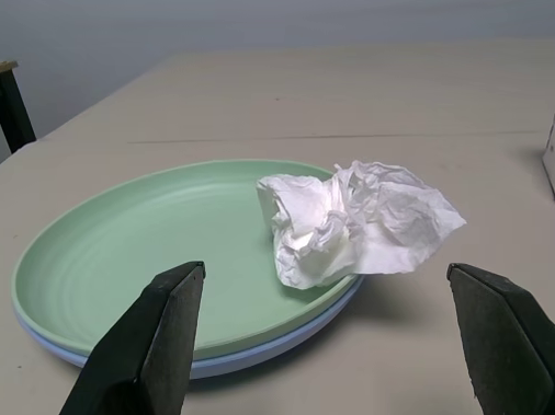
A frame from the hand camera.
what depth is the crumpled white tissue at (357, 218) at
It's about 16.9 cm away.
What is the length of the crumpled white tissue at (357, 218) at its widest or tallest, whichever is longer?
Roughly 7.6 cm at its longest.
